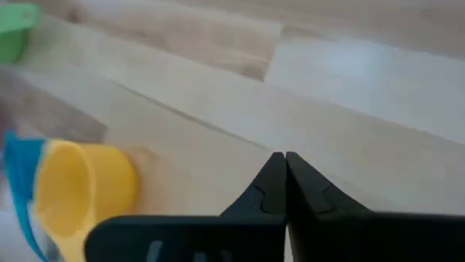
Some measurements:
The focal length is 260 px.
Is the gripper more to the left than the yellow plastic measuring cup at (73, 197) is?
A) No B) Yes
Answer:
A) No
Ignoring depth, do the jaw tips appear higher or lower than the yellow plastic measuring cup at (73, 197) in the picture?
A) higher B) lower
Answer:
A) higher
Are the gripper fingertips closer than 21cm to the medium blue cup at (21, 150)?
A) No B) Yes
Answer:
A) No
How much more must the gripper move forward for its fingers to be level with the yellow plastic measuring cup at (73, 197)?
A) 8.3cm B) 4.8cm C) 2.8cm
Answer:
A) 8.3cm
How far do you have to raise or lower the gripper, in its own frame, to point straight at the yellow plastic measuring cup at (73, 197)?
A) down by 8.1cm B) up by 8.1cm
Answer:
A) down by 8.1cm
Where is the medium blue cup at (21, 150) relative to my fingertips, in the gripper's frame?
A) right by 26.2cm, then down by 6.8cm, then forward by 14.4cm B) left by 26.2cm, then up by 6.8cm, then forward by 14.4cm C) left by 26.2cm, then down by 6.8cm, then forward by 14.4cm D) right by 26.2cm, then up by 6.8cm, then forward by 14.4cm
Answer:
C) left by 26.2cm, then down by 6.8cm, then forward by 14.4cm
